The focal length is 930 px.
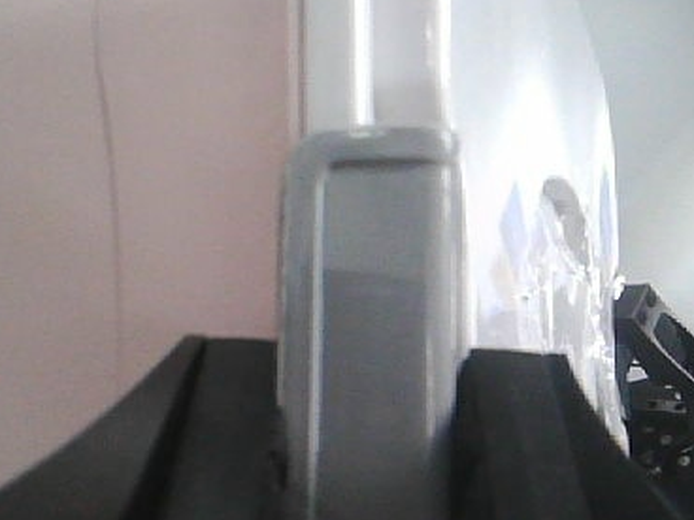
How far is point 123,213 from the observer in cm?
16.0

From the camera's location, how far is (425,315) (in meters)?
0.10

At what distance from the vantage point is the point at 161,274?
6.13 inches

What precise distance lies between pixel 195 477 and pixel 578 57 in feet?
0.69

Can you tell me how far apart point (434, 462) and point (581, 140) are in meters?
0.18

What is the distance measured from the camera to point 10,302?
170 mm

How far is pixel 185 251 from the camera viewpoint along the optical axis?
154 millimetres

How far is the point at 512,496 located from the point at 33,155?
117mm

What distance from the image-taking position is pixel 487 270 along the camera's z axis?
16.1cm

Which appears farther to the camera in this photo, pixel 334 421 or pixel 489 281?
pixel 489 281

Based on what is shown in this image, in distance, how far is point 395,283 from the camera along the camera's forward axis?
102mm

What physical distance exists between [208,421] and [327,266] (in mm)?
21

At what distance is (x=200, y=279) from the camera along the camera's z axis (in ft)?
0.50

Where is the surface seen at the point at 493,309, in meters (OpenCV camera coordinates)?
(0.026, 0.009, 0.165)

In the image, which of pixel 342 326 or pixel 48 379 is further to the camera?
pixel 48 379

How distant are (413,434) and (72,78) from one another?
99mm

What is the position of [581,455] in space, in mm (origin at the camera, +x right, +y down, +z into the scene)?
(23, 19, 94)

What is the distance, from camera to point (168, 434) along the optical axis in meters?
0.09

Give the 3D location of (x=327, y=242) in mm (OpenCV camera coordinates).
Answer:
(-2, -2, 104)

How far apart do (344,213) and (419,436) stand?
0.084ft
